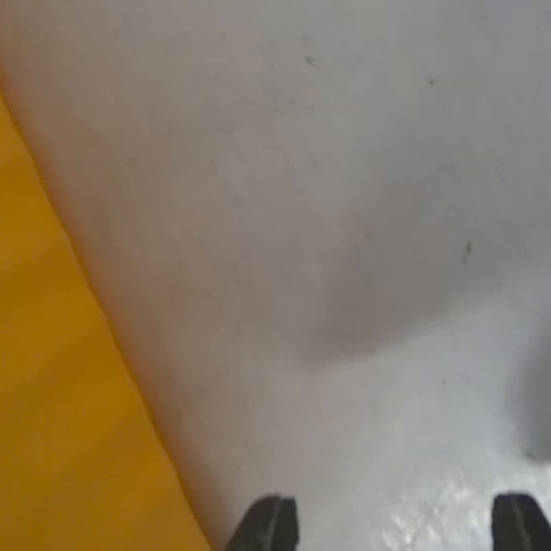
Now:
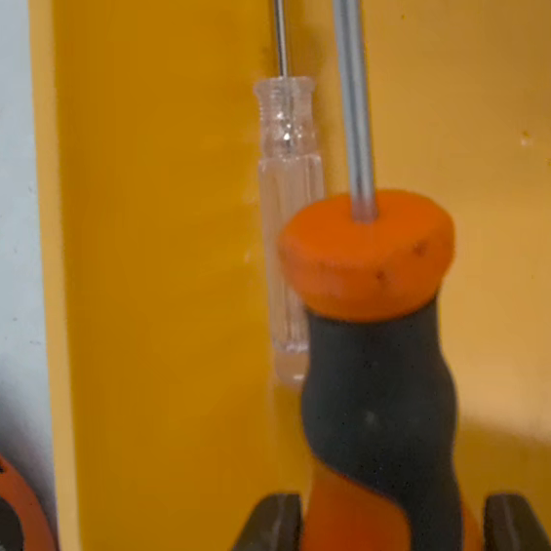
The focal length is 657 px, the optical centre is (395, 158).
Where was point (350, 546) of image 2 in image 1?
moved
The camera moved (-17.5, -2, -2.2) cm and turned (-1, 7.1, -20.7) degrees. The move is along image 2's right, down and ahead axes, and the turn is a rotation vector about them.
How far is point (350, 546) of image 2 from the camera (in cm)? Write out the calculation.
Match in image 1: it moved, so can't triangulate
Estimated depth ~ 7.1 cm
